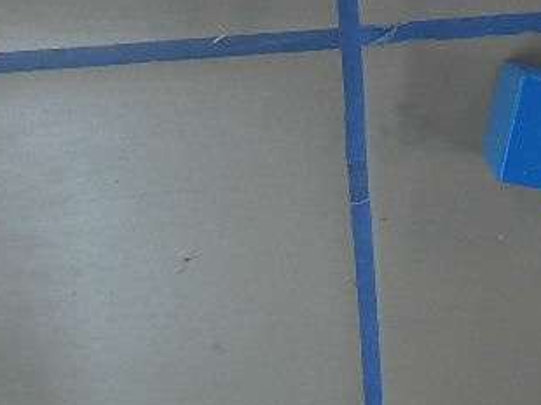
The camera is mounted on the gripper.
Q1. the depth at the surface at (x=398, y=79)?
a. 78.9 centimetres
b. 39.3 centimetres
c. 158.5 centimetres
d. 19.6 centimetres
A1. b

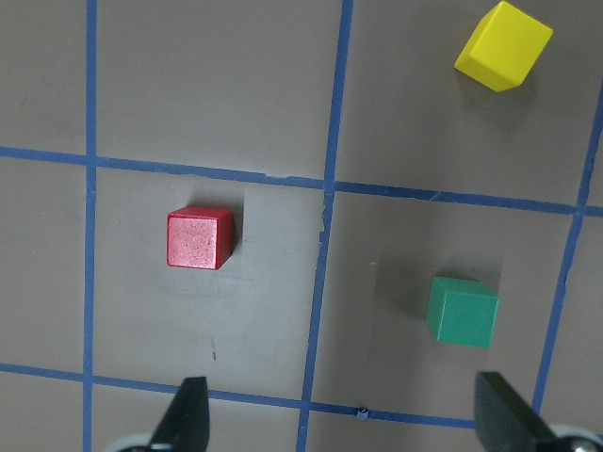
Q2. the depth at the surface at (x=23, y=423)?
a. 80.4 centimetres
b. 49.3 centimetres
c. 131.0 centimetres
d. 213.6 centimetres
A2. b

